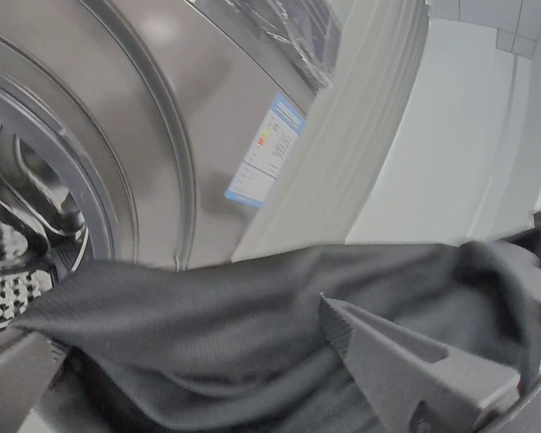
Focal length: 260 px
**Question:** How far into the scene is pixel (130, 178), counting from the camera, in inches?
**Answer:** 6.4 in

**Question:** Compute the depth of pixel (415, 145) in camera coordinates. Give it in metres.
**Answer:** 2.227 m

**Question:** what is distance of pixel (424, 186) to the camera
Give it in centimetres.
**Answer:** 220.0 cm

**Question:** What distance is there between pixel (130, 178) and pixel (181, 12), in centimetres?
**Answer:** 11.9 cm

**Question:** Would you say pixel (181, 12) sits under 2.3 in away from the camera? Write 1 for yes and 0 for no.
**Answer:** 0

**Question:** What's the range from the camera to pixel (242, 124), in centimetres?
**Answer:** 20.5 cm

